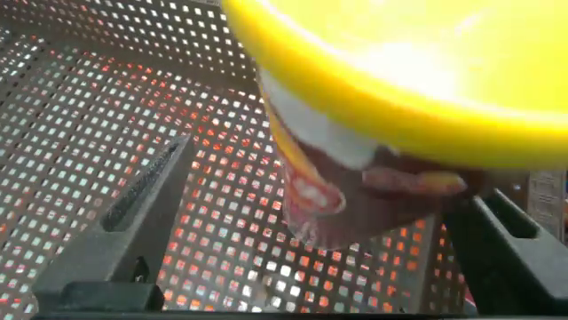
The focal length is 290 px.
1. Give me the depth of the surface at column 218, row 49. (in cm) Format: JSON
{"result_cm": 24.7}
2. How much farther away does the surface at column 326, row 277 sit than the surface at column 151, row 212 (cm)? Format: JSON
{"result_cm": 12.6}
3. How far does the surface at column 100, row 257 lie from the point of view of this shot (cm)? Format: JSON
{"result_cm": 6.9}
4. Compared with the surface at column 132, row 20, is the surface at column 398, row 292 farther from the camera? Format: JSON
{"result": false}
